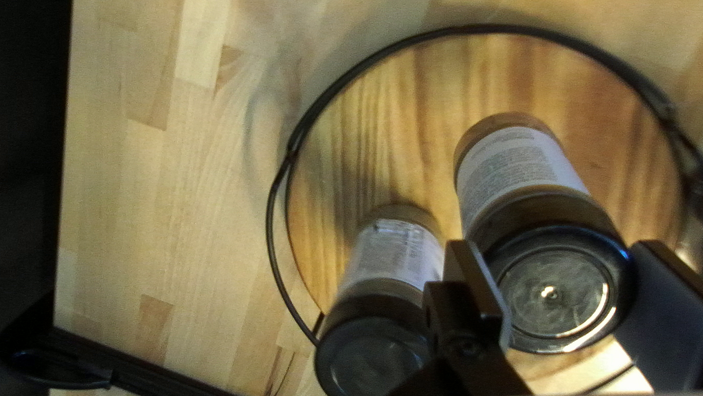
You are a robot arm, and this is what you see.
Of point <628, 335> and point <330, 103>, which is a longer way from the camera?
=> I'd go with point <330, 103>.
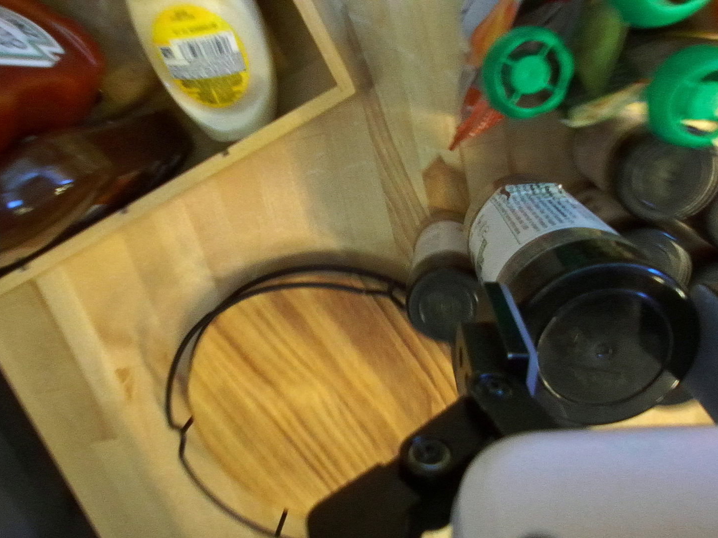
Of point <2, 497> and point <325, 457>, which is a longer way from the camera?
=> I'd go with point <2, 497>.
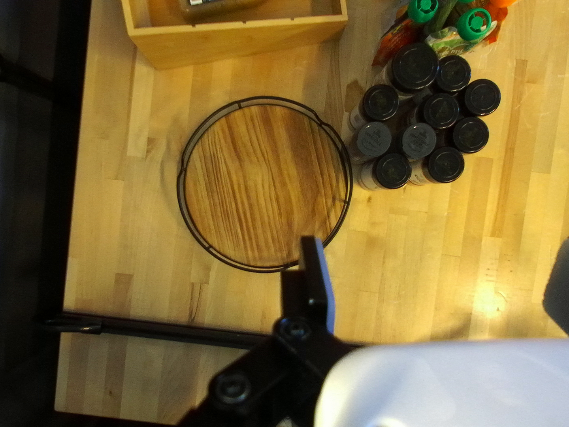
Of point <371, 93> and point <423, 391>, which is a longer way from the camera?
=> I'd go with point <371, 93>.
